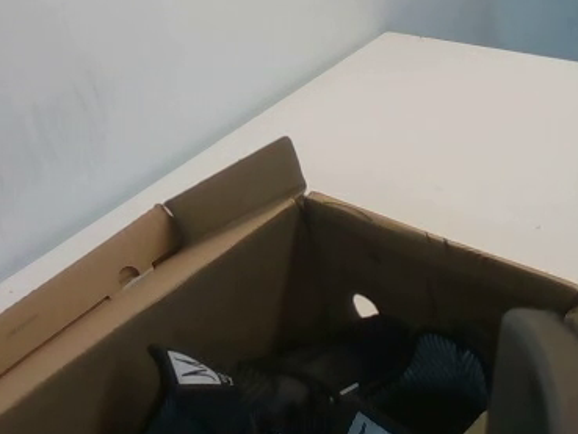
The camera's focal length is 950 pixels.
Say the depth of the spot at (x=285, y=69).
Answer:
106.5 cm.
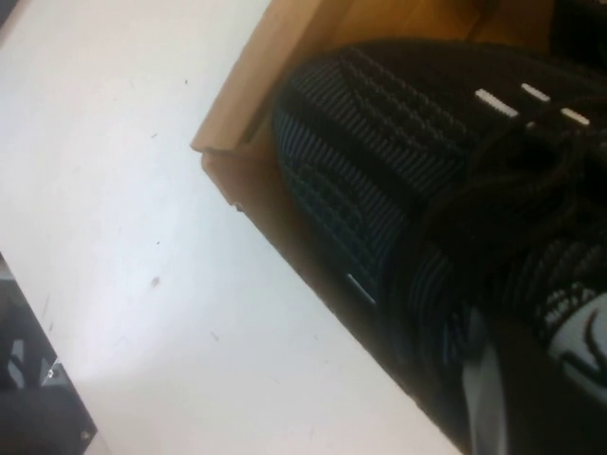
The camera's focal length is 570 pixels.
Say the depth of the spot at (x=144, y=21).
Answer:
50.5 cm.
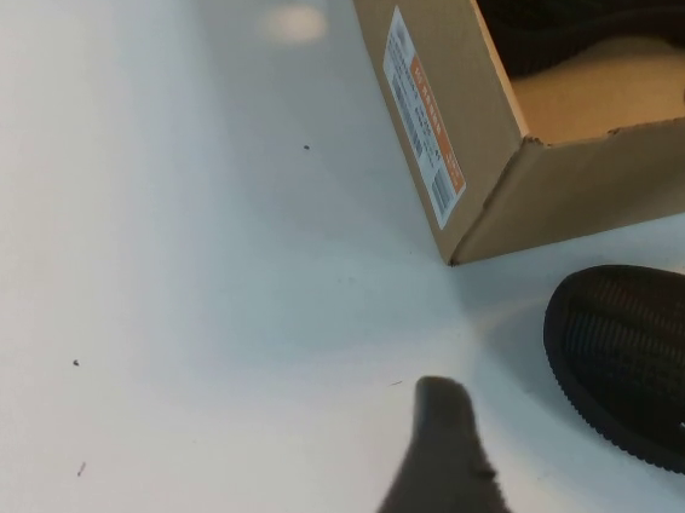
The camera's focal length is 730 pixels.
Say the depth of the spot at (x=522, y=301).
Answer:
39.0 cm.
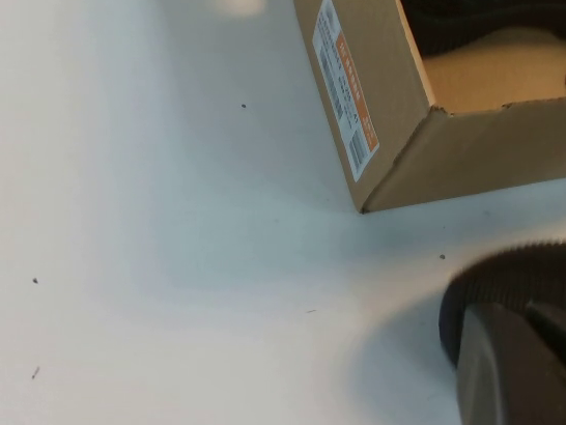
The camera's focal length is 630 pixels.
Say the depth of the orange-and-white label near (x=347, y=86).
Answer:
36.6 cm.
